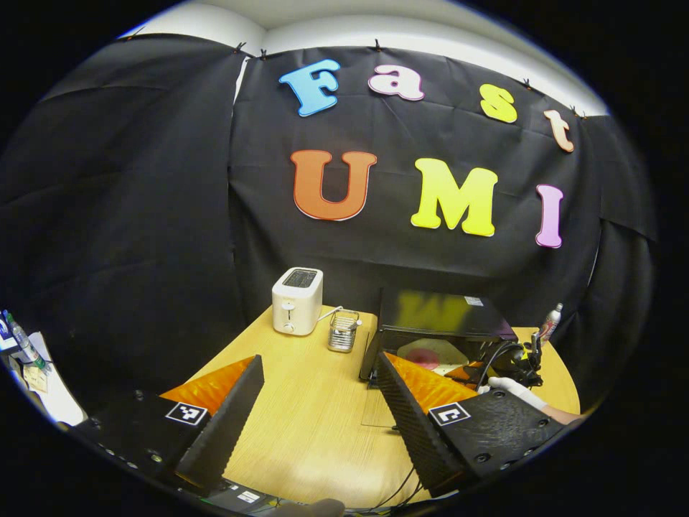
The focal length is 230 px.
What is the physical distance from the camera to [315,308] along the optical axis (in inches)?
24.42

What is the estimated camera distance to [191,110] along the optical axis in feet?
1.614

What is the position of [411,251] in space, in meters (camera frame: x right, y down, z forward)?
(0.241, -0.028, 0.797)

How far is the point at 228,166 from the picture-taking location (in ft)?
2.400

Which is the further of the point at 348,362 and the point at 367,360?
the point at 348,362

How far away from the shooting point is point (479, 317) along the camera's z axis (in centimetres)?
44.1

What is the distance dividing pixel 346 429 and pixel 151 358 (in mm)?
706

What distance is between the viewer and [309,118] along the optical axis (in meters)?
0.720

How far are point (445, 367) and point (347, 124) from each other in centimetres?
91.7

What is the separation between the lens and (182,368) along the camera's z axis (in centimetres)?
62.9

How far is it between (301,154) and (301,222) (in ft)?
0.970

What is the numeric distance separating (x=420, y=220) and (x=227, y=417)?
0.818 metres

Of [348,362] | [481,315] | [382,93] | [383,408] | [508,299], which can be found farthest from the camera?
[508,299]

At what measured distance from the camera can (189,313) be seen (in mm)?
662

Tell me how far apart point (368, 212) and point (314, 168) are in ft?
0.885

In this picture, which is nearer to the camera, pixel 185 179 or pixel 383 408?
pixel 383 408

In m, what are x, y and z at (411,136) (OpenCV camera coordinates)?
(0.254, -0.508, 0.706)

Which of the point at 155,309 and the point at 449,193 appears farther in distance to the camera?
the point at 449,193

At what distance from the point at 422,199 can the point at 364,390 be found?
698 mm

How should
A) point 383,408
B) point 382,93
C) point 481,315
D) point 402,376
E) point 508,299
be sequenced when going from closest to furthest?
point 402,376 → point 383,408 → point 481,315 → point 382,93 → point 508,299

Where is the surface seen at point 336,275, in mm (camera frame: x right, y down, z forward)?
(-30, 70, 841)

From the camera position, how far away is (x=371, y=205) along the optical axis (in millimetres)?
790

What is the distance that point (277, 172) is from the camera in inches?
30.26
